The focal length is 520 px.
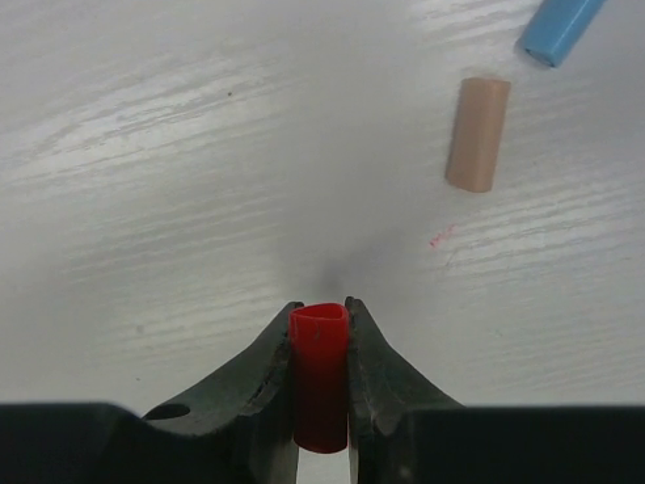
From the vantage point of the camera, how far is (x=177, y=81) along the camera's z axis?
0.480 feet

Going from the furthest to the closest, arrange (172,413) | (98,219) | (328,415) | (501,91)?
(98,219)
(501,91)
(328,415)
(172,413)

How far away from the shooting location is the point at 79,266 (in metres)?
0.17

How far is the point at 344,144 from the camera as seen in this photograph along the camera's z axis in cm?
14.9

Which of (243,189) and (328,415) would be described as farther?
(243,189)

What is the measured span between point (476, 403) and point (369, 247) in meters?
0.07

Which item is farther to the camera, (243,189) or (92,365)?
(92,365)

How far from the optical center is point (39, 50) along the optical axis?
0.479ft

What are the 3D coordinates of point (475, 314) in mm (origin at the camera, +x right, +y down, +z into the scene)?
(49, 23, 164)

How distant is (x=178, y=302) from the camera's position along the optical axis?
0.17 meters

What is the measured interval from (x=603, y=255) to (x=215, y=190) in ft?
0.39

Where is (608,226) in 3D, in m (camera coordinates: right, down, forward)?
(0.086, -0.005, 0.152)

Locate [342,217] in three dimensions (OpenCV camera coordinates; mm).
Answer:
(6, -7, 156)

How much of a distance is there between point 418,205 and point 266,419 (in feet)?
0.31

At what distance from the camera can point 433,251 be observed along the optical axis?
0.16 meters

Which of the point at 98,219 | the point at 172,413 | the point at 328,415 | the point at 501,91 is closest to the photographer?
the point at 172,413

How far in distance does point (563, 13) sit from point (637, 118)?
38 mm

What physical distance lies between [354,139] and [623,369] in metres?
0.12

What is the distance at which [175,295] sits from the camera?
16.8 centimetres

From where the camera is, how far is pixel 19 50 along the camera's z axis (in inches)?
5.76

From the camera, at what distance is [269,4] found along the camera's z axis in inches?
5.45

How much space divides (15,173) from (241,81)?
2.95 inches
